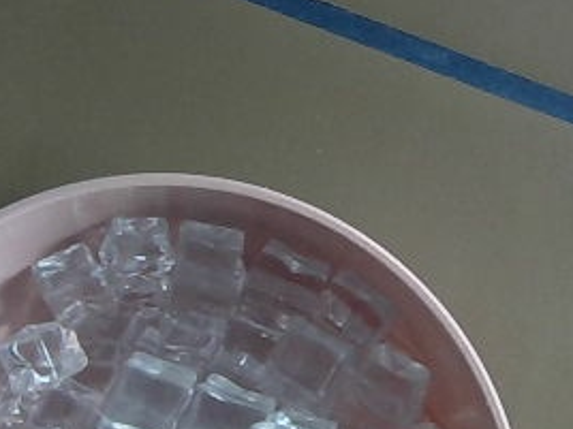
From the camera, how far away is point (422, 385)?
321mm

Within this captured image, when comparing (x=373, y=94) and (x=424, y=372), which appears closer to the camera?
(x=424, y=372)

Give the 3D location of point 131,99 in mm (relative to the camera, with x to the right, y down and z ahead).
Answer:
(-57, -43, 378)

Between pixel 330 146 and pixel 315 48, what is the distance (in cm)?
3.7

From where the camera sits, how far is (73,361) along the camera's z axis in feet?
1.083

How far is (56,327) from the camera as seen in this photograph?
330mm

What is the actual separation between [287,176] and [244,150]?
0.019 meters

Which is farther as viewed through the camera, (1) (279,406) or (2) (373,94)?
(2) (373,94)

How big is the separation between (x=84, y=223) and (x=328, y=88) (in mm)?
107

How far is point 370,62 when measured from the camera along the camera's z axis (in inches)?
14.48

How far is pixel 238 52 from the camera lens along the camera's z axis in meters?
0.373

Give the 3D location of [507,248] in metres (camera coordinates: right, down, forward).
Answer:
(0.082, 0.013, 0.361)

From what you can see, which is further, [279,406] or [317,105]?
[317,105]

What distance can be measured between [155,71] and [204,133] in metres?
0.029

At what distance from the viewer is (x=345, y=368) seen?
1.043 ft

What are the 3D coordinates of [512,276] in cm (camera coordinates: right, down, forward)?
(8.3, 2.3, 36.0)

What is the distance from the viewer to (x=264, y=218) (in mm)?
299

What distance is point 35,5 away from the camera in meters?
0.382

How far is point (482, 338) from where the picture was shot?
1.185 feet

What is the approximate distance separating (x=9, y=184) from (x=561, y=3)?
0.216 meters

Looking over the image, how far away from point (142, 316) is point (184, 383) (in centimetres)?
2.6
